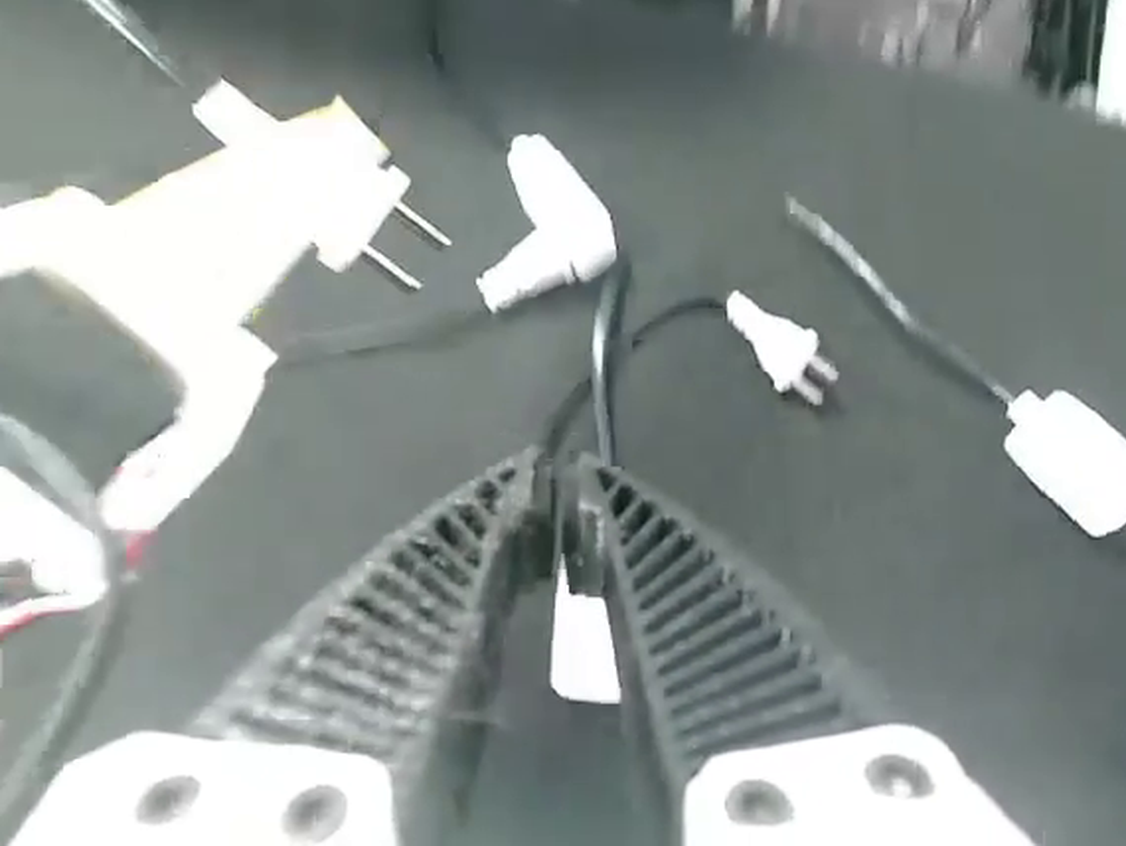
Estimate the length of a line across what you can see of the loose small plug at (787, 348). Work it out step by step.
True size ≈ 4.8 cm
Endpoints: (757, 305), (823, 401)
Size in pixels = √((823 - 757)² + (401 - 305)²) = 116 px
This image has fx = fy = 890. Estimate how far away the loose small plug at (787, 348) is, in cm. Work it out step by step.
Depth = focal length × true size / size in pixels = 890 × 4.8 / 116 = 36.8 cm
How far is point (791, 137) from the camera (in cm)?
41.2
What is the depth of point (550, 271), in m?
0.382
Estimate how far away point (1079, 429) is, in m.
0.351
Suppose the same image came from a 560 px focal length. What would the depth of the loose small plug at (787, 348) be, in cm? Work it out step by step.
Depth = focal length × true size / size in pixels = 560 × 4.8 / 116 = 23.2 cm
